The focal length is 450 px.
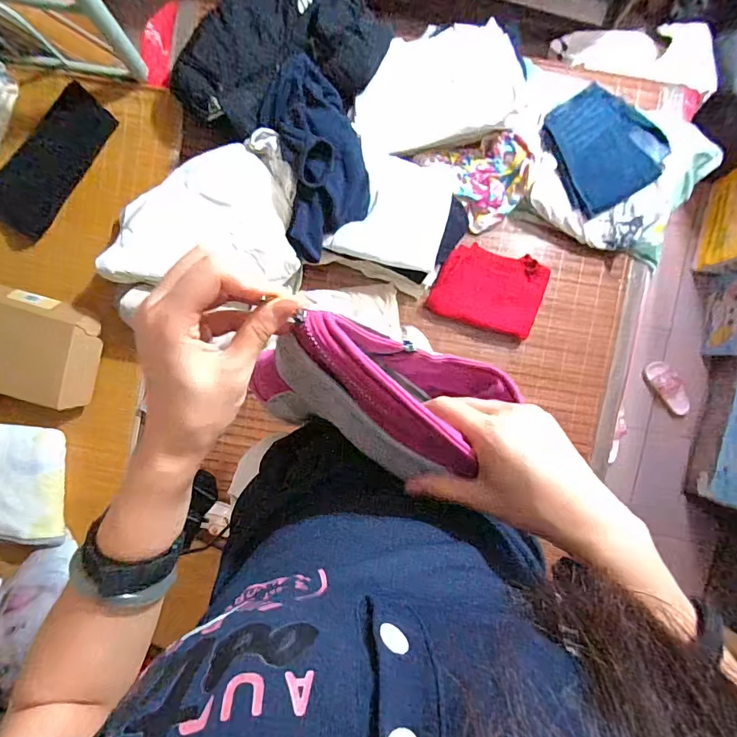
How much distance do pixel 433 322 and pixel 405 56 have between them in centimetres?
68.8

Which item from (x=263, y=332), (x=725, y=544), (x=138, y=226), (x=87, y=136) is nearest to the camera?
(x=263, y=332)

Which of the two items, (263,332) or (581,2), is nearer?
(263,332)

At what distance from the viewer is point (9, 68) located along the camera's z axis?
4.012ft

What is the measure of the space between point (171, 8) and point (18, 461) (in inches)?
54.98

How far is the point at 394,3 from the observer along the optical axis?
179.2cm

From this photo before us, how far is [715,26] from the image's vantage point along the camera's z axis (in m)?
1.629

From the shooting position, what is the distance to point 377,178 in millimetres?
1229

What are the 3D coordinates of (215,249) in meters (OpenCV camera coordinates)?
(-0.407, -0.313, 1.204)

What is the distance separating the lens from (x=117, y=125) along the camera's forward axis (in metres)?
1.300

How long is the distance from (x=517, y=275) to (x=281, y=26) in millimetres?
890

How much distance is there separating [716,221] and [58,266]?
222.4 cm

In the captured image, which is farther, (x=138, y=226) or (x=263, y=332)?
(x=138, y=226)

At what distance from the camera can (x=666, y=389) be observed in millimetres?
1757

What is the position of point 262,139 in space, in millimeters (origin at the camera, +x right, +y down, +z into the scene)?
(-273, -581, 1182)

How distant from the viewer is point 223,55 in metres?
1.194

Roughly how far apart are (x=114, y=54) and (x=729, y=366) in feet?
7.148

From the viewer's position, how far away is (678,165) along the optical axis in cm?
129.3

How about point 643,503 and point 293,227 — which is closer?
point 293,227

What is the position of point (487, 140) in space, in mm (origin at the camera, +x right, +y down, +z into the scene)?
(319, -611, 1275)

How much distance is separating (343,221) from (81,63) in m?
0.827

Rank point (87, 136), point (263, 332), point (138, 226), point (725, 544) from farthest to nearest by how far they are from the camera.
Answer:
point (725, 544) > point (87, 136) > point (138, 226) > point (263, 332)

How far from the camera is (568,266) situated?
135.5 centimetres
